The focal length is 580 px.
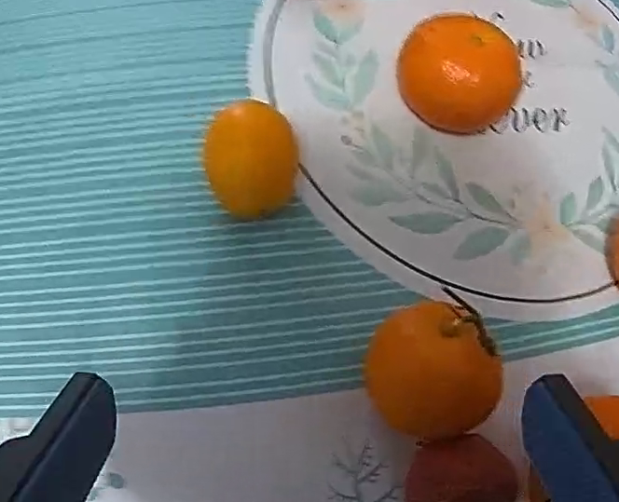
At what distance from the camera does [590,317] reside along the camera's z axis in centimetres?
19.0

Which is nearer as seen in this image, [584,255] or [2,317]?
[2,317]

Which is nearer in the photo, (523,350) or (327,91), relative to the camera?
(523,350)

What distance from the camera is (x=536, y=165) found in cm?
20.9

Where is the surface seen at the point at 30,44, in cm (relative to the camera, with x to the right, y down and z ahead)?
(-11.5, -8.4, 20.4)

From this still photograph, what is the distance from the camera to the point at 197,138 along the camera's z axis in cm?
19.7

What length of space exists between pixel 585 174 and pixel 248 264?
0.455 feet

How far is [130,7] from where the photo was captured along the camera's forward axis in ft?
0.706

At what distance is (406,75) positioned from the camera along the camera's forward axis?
191 millimetres

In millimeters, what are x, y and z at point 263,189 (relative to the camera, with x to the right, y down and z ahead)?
(-14, -18, 170)

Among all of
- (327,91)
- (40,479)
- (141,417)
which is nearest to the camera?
(40,479)

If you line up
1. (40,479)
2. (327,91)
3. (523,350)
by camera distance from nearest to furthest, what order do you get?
(40,479), (523,350), (327,91)

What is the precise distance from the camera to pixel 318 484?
0.531 ft

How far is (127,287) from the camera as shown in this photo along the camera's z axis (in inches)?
6.93

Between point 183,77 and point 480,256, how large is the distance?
0.416 feet

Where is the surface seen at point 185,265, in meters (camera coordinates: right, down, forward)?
(-0.039, 0.005, 0.181)

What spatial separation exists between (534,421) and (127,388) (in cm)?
11.7

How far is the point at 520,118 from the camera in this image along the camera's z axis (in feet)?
0.710

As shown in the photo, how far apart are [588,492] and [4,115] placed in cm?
21.7

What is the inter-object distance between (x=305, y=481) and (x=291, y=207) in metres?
0.089

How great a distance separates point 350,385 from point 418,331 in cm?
3.5

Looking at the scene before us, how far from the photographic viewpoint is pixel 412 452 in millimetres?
168
